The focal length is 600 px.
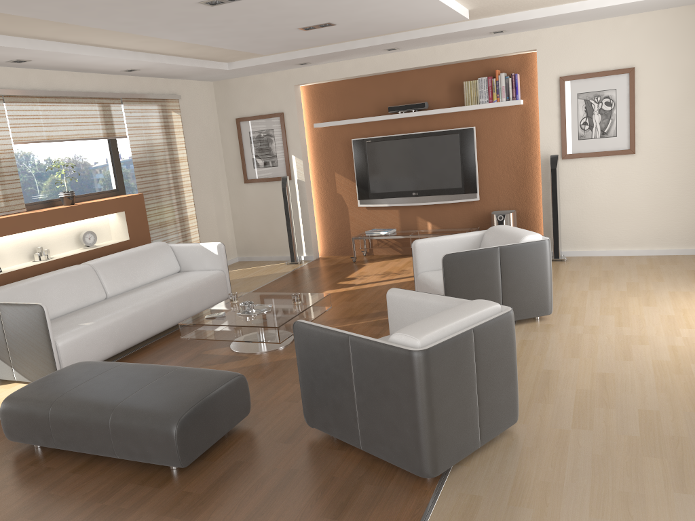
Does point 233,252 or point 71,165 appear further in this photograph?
point 233,252

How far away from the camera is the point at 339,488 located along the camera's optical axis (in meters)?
2.79

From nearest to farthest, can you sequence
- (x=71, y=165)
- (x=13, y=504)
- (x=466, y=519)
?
(x=466, y=519)
(x=13, y=504)
(x=71, y=165)

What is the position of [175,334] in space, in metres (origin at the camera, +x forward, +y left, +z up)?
(5.46, 1.56, -0.67)

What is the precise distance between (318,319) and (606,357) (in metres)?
2.48

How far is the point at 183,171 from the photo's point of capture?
7592mm

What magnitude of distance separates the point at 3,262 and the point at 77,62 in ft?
6.42

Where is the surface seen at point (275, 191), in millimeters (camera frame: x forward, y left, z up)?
(8208, 986, 939)

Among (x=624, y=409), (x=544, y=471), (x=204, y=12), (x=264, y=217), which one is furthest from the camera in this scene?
(x=264, y=217)

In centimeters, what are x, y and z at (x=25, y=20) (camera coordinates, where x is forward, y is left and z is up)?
(414, 222, 165)

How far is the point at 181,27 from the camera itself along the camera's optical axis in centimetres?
450

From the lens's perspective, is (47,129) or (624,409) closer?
(624,409)

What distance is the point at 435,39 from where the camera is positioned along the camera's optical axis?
6456 mm

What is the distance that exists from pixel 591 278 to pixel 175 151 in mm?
5017

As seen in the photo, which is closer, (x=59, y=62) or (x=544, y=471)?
(x=544, y=471)

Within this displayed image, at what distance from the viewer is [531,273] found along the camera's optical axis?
4.66 meters

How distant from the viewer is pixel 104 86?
645cm

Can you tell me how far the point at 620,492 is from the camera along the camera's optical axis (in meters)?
2.55

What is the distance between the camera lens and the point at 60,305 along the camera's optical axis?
503 cm

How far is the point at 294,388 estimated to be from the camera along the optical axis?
13.1 ft

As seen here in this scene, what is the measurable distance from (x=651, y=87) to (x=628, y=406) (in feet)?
13.8

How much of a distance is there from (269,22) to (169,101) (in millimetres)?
3157

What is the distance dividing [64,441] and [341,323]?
2.52m
